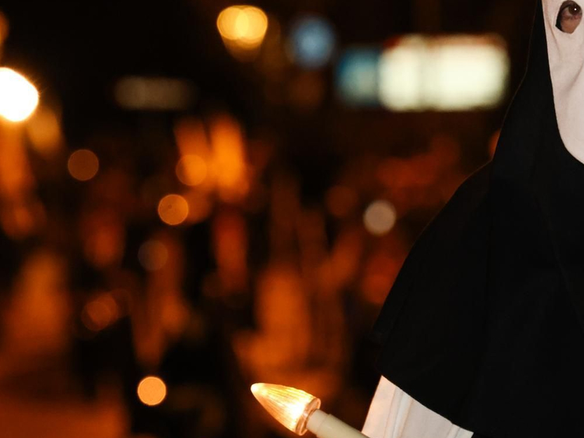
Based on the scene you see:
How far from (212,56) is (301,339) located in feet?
61.2

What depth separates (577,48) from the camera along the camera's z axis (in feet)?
8.43

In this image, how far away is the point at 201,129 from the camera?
16.5 m

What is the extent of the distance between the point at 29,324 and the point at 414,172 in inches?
201

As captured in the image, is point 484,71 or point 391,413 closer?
point 391,413

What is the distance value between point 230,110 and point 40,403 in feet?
64.8

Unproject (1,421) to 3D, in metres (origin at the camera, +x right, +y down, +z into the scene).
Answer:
(-2.27, 1.59, 13.18)

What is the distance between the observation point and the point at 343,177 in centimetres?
2304

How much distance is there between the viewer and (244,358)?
7393mm

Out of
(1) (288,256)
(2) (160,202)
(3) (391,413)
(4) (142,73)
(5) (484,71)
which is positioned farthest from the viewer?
(5) (484,71)

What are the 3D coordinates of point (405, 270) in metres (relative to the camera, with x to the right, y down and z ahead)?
(0.20, 0.09, 2.86)

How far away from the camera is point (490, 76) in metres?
57.2

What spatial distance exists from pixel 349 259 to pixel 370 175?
8922 millimetres

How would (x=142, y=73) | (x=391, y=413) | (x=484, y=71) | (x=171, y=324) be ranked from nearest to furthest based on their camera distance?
(x=391, y=413) < (x=171, y=324) < (x=142, y=73) < (x=484, y=71)

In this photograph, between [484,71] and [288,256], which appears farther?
[484,71]

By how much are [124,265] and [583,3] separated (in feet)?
24.2

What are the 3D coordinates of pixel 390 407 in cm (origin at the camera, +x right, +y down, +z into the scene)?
(17, 32, 282)

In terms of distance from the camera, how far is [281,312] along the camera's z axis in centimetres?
1634

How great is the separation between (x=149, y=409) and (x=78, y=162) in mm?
26054

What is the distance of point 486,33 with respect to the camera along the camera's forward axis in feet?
112

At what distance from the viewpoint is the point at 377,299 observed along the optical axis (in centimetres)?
1007

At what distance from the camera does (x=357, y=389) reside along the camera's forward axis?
8.43m

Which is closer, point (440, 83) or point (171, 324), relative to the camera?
point (171, 324)
